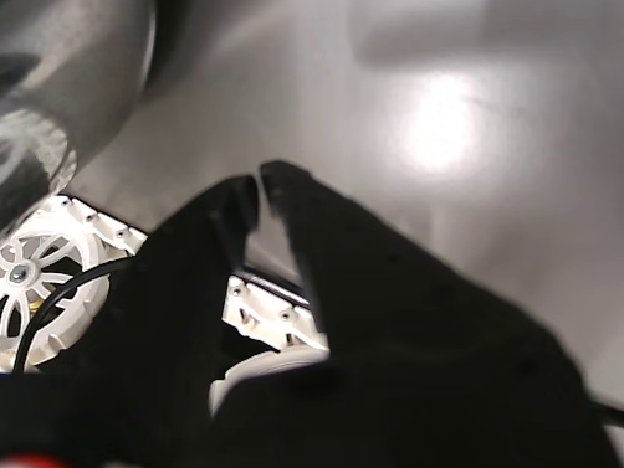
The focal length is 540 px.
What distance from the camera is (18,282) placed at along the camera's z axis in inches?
9.81

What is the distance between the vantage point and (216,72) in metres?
0.160

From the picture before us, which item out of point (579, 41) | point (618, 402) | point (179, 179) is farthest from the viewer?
point (179, 179)

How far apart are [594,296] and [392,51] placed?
8.9cm

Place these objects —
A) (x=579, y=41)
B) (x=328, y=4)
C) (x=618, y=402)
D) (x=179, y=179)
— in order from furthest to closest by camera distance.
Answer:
1. (x=179, y=179)
2. (x=618, y=402)
3. (x=328, y=4)
4. (x=579, y=41)

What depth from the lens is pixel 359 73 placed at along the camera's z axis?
0.432 feet

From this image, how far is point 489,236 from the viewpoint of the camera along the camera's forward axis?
14.5cm

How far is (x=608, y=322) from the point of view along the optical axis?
13.9 centimetres

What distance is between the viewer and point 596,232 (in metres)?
0.123

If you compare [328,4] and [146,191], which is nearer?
[328,4]

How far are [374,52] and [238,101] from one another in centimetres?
5.5

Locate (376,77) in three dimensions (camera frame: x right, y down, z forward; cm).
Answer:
(1.6, -3.9, 13.0)

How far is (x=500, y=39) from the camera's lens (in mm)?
103

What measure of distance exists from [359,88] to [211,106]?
58 mm

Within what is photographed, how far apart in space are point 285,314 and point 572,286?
0.121m

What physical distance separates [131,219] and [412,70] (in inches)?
7.18

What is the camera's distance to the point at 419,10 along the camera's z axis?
109mm

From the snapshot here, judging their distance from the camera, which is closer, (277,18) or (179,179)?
(277,18)

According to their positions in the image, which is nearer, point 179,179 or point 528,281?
point 528,281

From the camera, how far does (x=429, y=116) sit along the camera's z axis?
12.9 centimetres

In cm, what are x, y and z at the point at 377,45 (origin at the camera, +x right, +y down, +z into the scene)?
(1.6, -4.5, 12.2)

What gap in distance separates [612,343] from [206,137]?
15.4cm

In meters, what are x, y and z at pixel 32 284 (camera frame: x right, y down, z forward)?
(-0.146, 0.027, 0.250)
